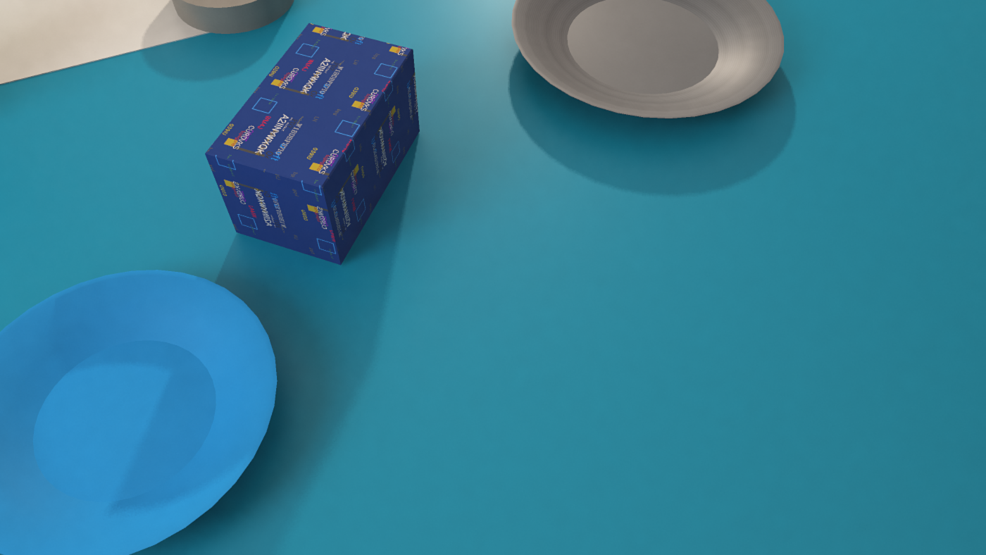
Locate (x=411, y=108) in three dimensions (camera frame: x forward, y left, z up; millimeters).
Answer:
(530, 55, 114)

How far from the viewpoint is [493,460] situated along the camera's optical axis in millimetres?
419

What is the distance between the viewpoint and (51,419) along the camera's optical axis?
0.424 metres

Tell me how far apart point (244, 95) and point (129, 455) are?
0.283m

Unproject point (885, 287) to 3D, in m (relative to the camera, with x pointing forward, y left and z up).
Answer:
(0.489, -0.245, -0.006)

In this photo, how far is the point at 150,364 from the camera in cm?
44.4

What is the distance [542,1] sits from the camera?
24.67 inches

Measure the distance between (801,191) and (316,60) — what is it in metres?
0.333

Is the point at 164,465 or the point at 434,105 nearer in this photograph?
the point at 164,465

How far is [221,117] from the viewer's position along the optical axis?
0.566 metres

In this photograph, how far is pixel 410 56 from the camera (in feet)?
1.640

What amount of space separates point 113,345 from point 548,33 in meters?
0.384

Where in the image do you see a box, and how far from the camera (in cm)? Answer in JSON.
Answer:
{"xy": [318, 142], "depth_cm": 45.1}

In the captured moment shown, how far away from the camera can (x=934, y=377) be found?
1.485 feet

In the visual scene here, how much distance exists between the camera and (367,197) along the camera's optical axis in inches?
19.68

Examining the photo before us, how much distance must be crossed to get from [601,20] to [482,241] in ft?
0.800

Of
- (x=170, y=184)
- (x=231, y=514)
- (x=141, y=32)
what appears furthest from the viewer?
(x=141, y=32)

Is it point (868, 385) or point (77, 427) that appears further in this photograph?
point (868, 385)
